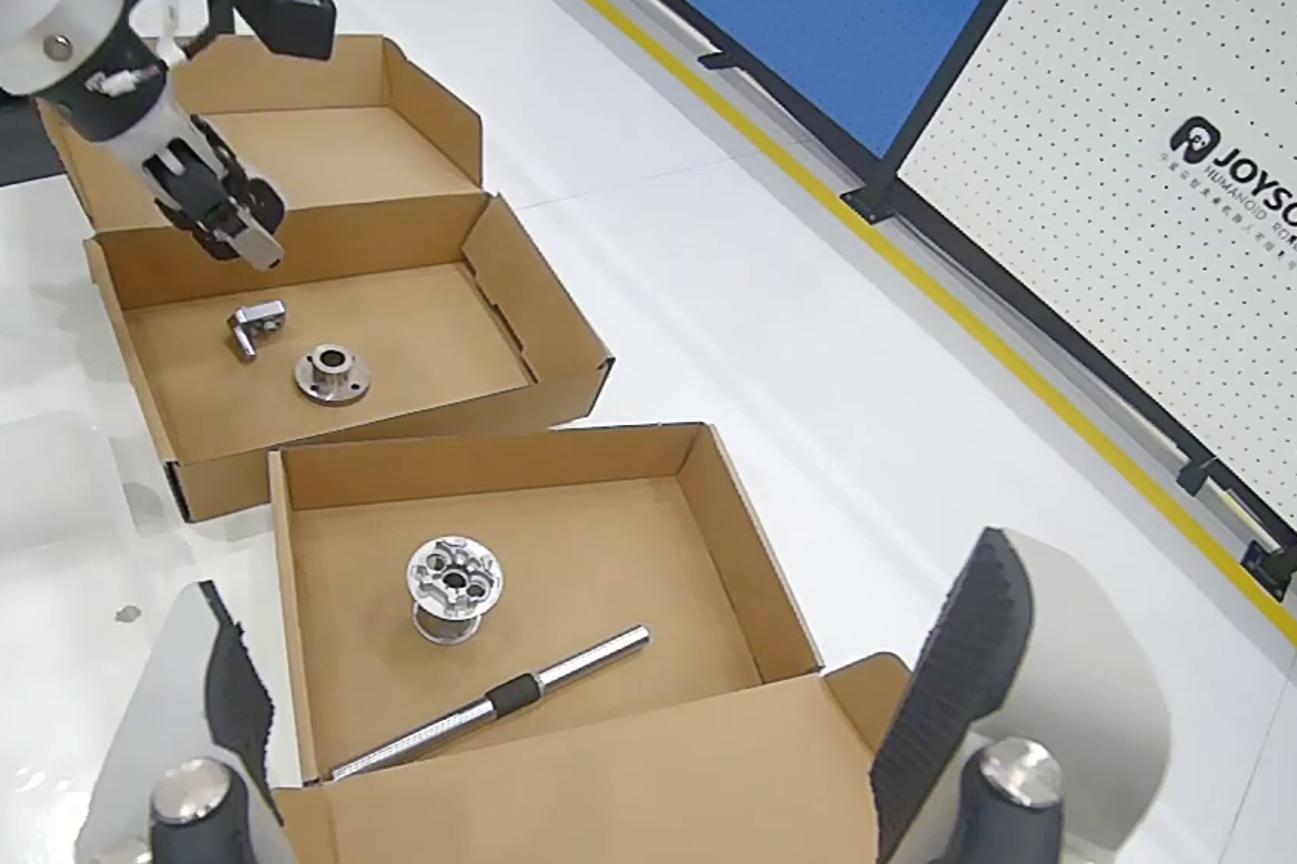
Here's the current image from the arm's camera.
If this photo were flipped horizontally, which side of the bracket at (249,326) would the hub at (447,588) appear on, right or left? Answer: left
If the rod at (498,695) stays put and the bracket at (249,326) is nudged sideways toward it, is the bracket at (249,326) nudged right or left? Answer: right
Which image direction, right or left, takes a centred tool away from the hub at (447,588)? Answer: right
